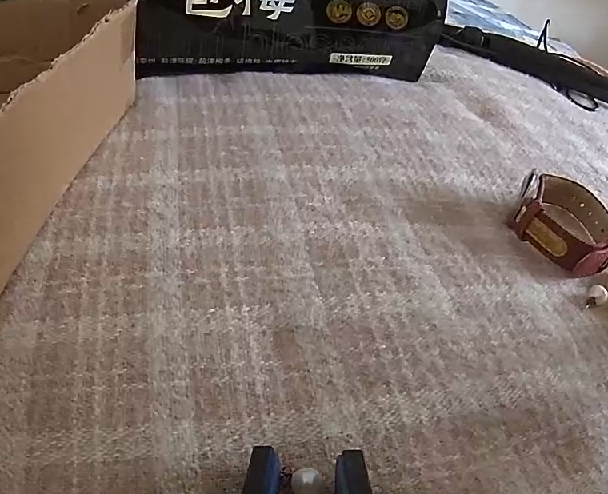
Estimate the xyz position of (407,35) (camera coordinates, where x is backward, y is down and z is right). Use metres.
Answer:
(-0.319, -0.151, 0.071)

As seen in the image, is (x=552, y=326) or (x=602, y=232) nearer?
(x=552, y=326)

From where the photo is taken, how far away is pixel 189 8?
271 millimetres

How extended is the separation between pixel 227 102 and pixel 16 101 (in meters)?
0.16

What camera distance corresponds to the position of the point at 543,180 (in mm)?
225

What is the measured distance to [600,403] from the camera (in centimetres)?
14.7

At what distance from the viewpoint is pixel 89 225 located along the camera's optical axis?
0.18 meters

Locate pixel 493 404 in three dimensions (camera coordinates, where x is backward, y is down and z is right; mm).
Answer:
(-142, 48, 60)

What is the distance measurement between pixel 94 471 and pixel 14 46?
25.3 cm

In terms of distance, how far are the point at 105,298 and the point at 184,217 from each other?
1.93 inches

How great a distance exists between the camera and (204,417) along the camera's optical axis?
0.13 metres

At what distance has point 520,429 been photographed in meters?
0.14

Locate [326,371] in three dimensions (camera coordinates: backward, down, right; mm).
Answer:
(-143, 37, 7)

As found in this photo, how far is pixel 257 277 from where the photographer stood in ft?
0.56

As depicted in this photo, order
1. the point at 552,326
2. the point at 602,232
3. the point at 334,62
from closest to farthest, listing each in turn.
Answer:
the point at 552,326
the point at 602,232
the point at 334,62

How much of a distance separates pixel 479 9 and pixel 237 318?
86.2 centimetres

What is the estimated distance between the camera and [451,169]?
24.9 centimetres

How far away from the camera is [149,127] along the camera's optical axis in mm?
239

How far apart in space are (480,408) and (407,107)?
0.21m

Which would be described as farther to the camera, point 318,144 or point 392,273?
point 318,144

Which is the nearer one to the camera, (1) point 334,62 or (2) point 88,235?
(2) point 88,235

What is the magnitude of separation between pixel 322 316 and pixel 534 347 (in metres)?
0.08

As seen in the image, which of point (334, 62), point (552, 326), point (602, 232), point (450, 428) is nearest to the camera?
point (450, 428)
